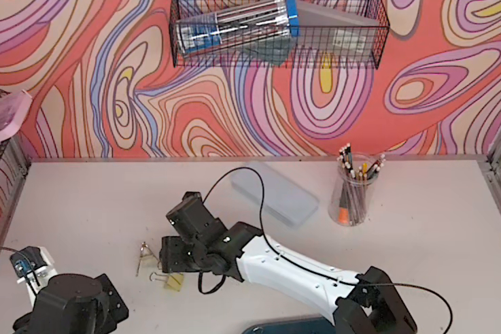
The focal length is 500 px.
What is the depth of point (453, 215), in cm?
112.1
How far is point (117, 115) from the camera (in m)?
1.17
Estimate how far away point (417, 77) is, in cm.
110.1
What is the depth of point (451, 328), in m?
0.61
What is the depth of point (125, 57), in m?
1.06
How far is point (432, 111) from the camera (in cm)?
116.6
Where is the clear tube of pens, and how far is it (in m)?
(279, 15), 0.798 m
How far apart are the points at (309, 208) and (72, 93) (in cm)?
59.1
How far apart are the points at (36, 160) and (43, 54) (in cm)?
30.4
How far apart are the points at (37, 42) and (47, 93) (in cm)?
12.7
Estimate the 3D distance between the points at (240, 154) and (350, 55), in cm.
48.1
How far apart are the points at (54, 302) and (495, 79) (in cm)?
103.9
